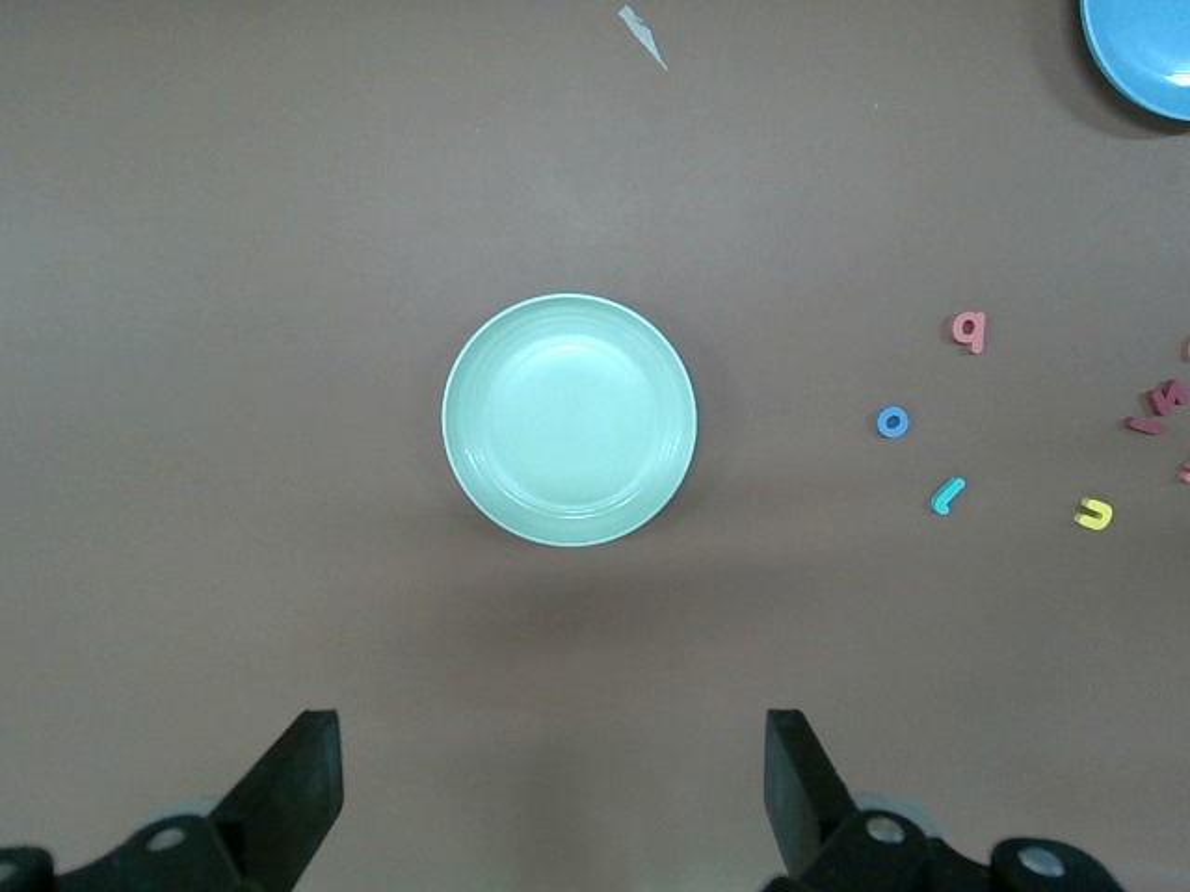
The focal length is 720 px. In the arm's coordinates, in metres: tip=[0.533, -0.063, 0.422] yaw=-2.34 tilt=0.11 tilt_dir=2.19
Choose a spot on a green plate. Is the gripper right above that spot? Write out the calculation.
Green plate: pixel (568, 404)
Going straight down, the gripper lands at: (598, 429)
Offset right in the picture ~ -0.024 m
Offset up in the picture ~ 0.020 m
Picture right, in the arm's axes = (cos(yaw), sin(yaw)) = (cos(-2.34), sin(-2.34)) = (-0.696, -0.718)
Picture up, in the arm's axes = (-sin(yaw), cos(yaw)) = (0.718, -0.696)
Move = offset right * picture right + offset up * picture up = -0.024 * (-0.696, -0.718) + 0.020 * (0.718, -0.696) = (0.031, 0.003) m
Target = tip + move = (0.533, -0.063) + (0.031, 0.003) = (0.564, -0.060) m
Length of the move = sqrt(0.031**2 + 0.003**2) = 0.031 m
Lined up (within 0.02 m)? 0.031 >= 0.02, so no
